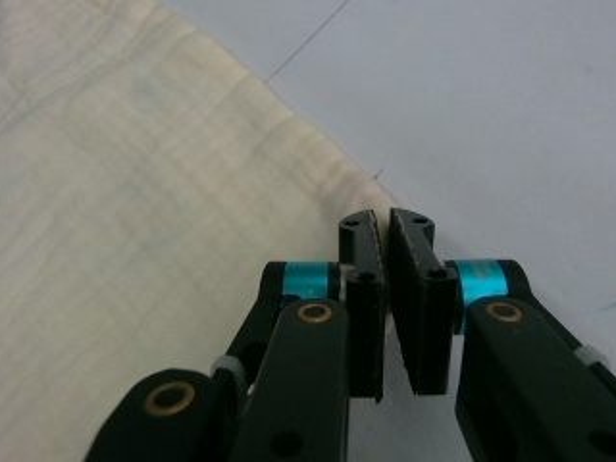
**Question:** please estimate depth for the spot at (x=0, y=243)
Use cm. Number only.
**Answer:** 13.9

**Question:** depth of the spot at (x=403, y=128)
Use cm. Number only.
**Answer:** 12.8

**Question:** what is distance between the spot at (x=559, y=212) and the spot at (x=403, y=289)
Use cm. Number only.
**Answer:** 5.7

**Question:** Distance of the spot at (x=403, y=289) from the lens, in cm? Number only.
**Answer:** 8.6

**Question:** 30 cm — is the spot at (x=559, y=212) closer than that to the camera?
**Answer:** yes

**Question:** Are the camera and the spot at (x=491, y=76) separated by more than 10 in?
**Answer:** no

